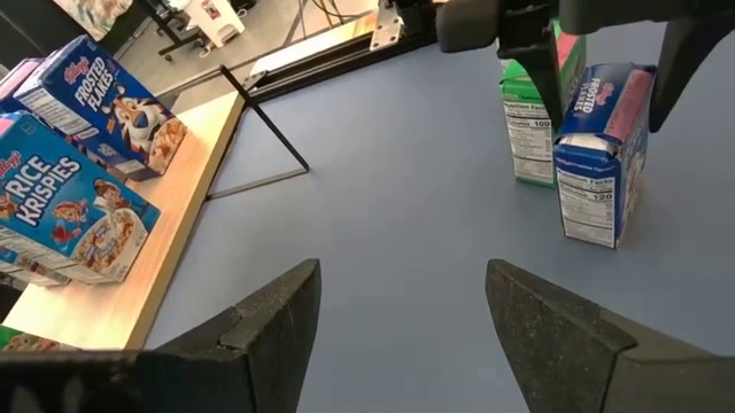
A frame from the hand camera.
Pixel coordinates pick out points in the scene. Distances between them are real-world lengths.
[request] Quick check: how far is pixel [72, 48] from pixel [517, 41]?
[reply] Close to 356 mm.
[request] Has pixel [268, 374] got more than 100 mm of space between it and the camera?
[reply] no
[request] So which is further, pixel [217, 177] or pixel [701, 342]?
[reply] Pixel [217, 177] is the more distant one.
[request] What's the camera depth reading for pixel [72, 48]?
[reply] 315 mm, roughly.
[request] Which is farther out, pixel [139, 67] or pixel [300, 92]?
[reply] Pixel [139, 67] is further away.
